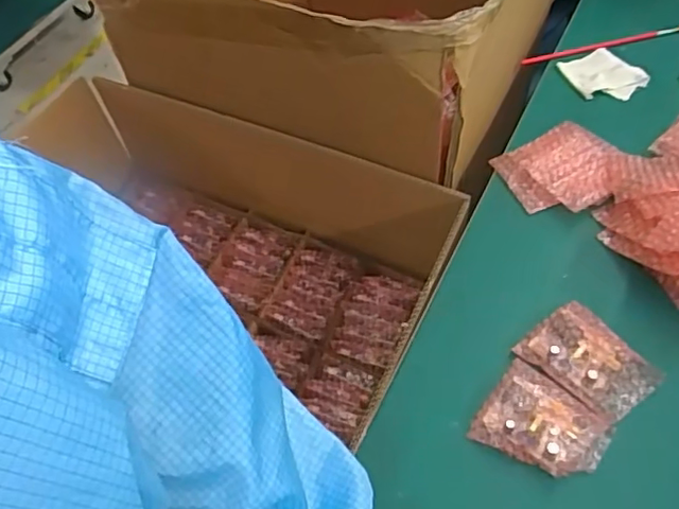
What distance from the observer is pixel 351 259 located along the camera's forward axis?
1.019m

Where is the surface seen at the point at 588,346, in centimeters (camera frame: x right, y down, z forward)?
(25.8, 9.5, 63.5)

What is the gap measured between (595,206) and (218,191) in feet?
2.066

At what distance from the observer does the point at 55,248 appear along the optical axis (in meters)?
0.295

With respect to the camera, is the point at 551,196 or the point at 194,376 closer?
the point at 194,376

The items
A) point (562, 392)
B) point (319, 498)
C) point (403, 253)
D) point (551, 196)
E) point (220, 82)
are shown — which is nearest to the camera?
point (319, 498)

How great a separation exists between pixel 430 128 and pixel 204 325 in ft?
1.482

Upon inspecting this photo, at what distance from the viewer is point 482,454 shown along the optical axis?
621mm

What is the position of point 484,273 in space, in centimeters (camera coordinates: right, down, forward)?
(17.8, 2.3, 75.2)

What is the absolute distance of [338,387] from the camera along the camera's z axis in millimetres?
896

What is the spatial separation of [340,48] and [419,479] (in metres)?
0.481

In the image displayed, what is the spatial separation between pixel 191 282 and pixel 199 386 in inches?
2.58

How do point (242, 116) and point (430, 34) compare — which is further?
point (242, 116)

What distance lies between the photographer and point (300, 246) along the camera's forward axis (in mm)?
1033

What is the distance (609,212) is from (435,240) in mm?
250

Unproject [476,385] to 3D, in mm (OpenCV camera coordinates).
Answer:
(151, 144, 670)

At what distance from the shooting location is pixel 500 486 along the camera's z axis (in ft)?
1.974

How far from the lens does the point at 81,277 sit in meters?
0.327

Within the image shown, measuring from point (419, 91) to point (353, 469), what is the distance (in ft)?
1.427

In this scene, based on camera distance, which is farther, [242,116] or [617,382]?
[242,116]

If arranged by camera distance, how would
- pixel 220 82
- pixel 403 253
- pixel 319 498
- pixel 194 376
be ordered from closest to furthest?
pixel 194 376 < pixel 319 498 < pixel 220 82 < pixel 403 253

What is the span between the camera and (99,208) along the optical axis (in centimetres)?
34.3

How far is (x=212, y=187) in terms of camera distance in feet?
3.565
